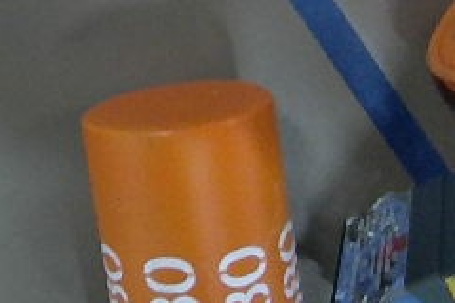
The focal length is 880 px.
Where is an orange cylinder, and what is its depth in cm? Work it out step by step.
Location: (185, 155)
Edge pixels: (106, 288), (296, 260)
Size in pixels = √((296 − 106)² + (288 − 260)²) = 192 px
True size ≈ 4.4 cm
Depth = focal length × true size / size in pixels = 880 × 4.4 / 192 = 20.2 cm
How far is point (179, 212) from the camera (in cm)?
18.7
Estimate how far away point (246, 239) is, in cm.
18.9
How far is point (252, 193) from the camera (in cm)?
19.0
